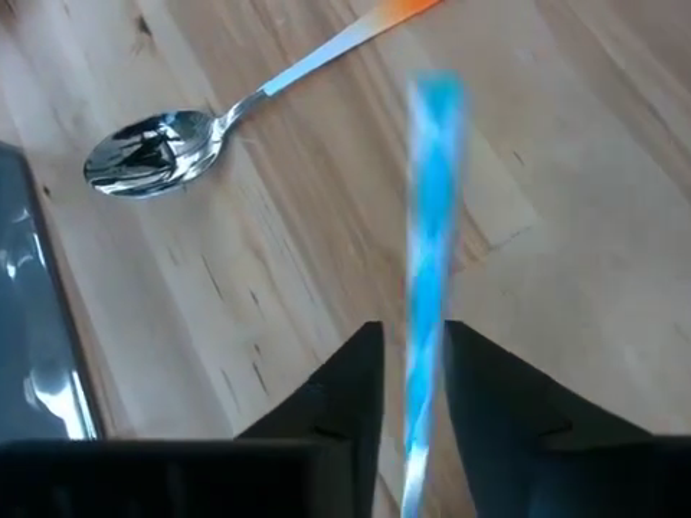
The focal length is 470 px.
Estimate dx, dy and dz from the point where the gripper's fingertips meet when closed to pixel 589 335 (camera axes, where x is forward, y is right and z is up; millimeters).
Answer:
(20, 53, -2)

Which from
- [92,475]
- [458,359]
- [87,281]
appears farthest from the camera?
[87,281]

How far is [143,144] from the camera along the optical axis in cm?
18.2

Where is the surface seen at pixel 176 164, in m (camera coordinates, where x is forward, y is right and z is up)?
(0.180, -0.063, 0.036)

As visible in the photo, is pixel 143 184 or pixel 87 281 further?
pixel 87 281

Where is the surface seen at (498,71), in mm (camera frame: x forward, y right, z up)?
(144, 48, 59)

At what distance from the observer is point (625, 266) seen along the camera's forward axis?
4.97 inches

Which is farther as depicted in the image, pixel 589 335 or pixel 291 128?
pixel 291 128

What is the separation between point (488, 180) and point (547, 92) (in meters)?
0.03

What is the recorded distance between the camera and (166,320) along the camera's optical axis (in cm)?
18.9

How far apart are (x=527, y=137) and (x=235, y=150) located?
4.18 inches

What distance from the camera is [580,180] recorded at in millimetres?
132

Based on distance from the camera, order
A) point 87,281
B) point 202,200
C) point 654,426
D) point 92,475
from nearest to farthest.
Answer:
1. point 92,475
2. point 654,426
3. point 202,200
4. point 87,281

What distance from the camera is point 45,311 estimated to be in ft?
0.67

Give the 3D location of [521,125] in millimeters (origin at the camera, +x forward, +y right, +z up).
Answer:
(140, 54, 41)

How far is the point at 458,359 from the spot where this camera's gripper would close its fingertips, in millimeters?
22

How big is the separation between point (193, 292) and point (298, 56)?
0.10 meters

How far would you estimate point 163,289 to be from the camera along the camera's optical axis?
0.625 feet

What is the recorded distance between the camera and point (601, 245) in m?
0.13

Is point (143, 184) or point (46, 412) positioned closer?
point (143, 184)

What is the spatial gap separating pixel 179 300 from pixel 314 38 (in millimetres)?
112

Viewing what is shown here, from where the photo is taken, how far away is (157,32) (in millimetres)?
200

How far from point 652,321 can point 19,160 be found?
26.7 cm

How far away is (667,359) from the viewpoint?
0.12 m

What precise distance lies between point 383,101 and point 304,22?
0.151 ft

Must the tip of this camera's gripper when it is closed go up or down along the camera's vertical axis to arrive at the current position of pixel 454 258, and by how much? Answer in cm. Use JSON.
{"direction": "up", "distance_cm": 2.0}

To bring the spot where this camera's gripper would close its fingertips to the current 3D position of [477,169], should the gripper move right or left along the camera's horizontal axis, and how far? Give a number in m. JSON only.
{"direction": "right", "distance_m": 0.024}
